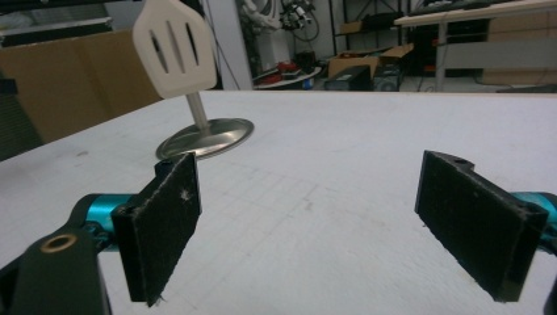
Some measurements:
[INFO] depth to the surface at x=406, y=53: 251.8cm.
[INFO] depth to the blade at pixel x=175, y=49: 31.6cm.
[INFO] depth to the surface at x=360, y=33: 312.1cm.
